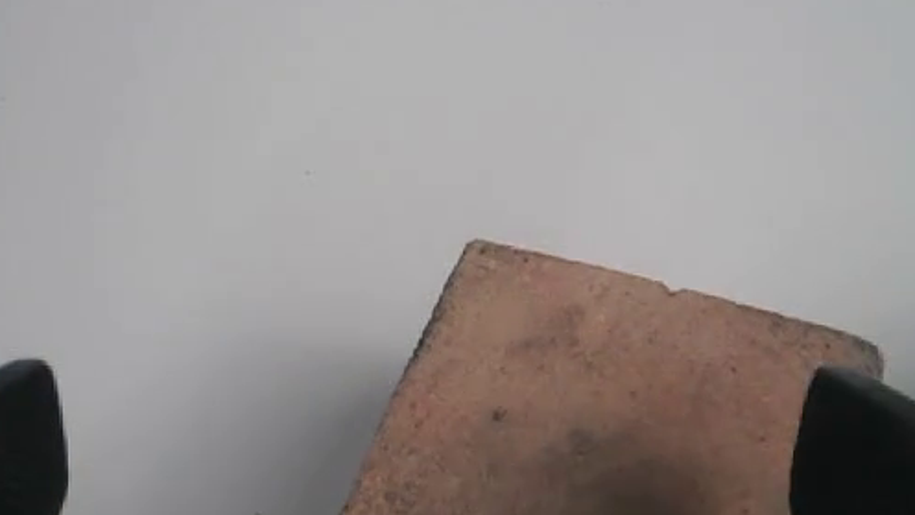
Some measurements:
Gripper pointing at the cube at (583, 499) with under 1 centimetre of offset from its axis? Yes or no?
No

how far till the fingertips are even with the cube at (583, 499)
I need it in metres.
0.016

